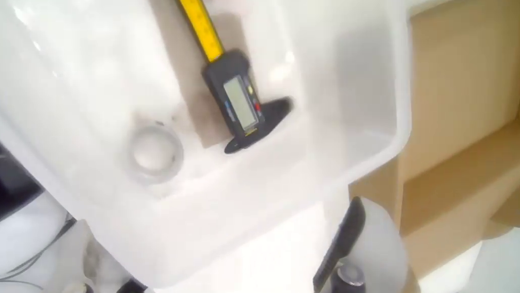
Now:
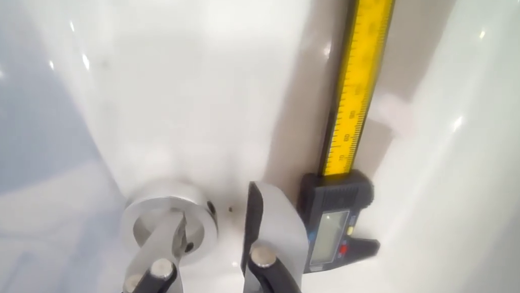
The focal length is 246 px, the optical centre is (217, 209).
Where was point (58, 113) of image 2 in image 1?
out of view
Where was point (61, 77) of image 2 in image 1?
out of view
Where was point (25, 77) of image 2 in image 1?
out of view
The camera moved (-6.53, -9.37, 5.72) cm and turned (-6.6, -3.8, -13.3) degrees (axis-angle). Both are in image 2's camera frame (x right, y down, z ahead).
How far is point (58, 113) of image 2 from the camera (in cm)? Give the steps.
Same point in image 1: out of view, so can't triangulate
Estimated depth ≈ 9.9 cm
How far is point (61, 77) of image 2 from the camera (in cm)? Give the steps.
Same point in image 1: out of view, so can't triangulate
Estimated depth ≈ 9.1 cm
